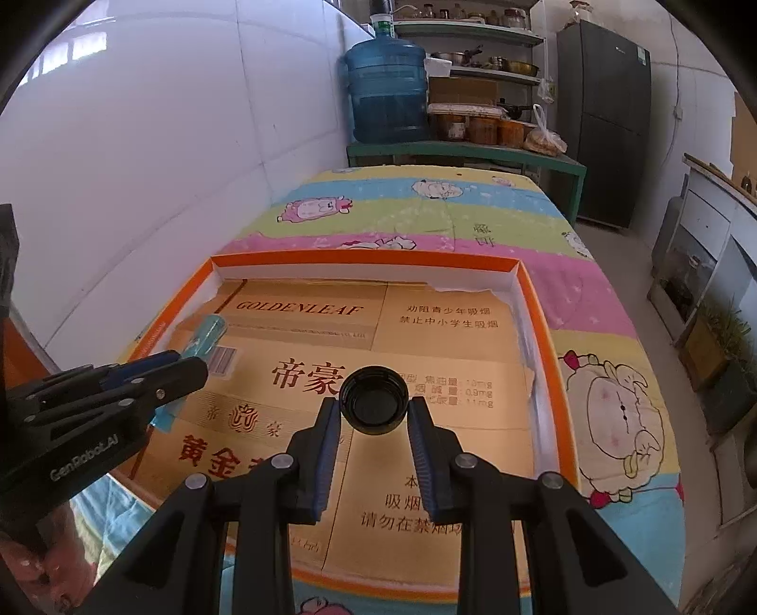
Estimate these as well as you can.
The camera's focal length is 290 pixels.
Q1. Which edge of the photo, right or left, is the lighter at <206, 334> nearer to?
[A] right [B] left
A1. B

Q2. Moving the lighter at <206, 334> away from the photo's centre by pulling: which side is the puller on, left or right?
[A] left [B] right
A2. A

